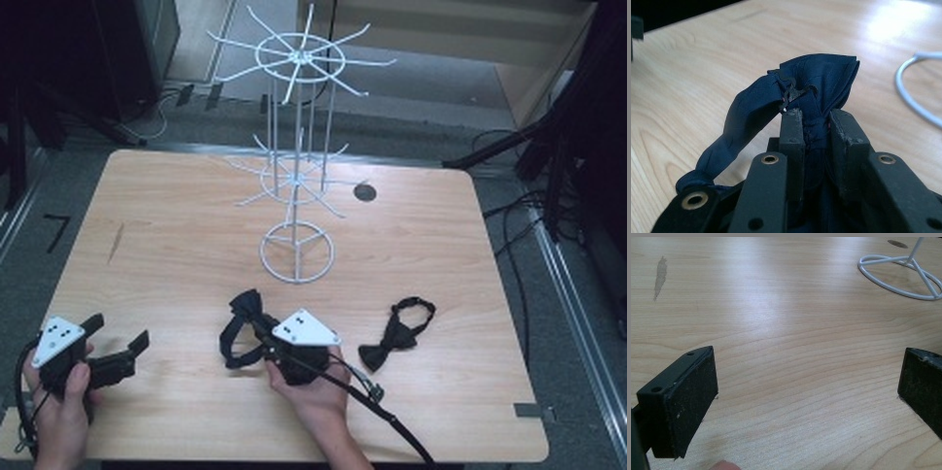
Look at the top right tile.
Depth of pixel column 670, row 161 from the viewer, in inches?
6 in
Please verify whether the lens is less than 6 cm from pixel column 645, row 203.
No
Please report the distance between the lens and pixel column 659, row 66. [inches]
10 in
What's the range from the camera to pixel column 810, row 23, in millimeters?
328 mm
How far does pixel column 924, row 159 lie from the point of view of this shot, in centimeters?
14 cm
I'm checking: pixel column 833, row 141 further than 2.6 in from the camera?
Yes
